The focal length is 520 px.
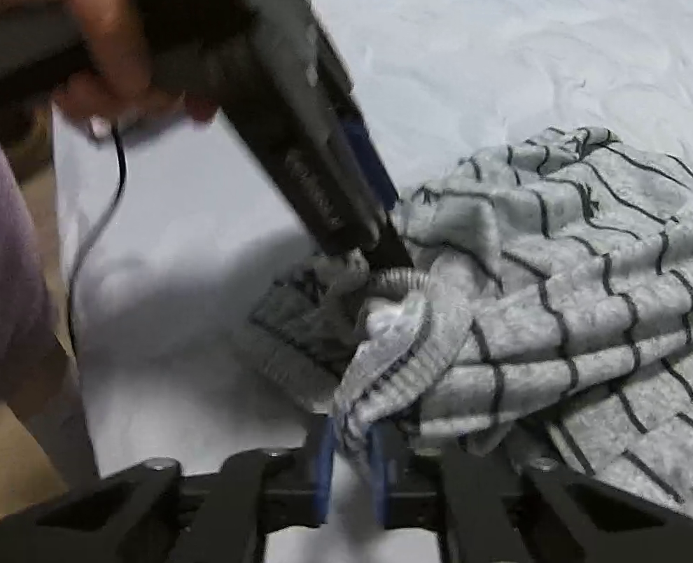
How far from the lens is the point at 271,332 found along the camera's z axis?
0.810ft

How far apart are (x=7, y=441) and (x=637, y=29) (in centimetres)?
117.9

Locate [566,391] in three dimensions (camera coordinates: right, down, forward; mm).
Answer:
(77, 38, 169)

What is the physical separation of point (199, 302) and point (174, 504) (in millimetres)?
228

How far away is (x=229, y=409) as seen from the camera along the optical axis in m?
0.252

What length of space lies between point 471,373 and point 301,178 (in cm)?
8.5

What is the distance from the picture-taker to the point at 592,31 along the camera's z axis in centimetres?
50.4

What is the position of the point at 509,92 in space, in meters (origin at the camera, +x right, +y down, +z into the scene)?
(0.138, -0.162, 0.412)

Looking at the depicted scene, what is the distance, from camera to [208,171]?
378 millimetres

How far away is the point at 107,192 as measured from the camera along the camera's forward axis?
38.0 centimetres

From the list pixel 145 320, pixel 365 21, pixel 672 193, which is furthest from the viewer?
pixel 365 21

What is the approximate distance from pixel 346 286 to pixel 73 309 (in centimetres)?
19.6

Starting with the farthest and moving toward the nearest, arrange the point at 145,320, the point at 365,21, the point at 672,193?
the point at 365,21
the point at 145,320
the point at 672,193

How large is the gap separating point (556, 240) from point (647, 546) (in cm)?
17.8

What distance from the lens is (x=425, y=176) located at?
34.5 centimetres

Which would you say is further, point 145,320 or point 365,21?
point 365,21

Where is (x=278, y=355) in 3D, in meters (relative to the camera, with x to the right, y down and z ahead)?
(-0.031, 0.034, 0.240)

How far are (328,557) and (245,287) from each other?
0.526ft

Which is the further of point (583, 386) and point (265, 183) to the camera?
point (265, 183)

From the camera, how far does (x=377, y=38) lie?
0.505 meters

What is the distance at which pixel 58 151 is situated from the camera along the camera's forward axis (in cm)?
44.1

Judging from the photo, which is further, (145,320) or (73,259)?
(73,259)

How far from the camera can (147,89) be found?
0.549 feet
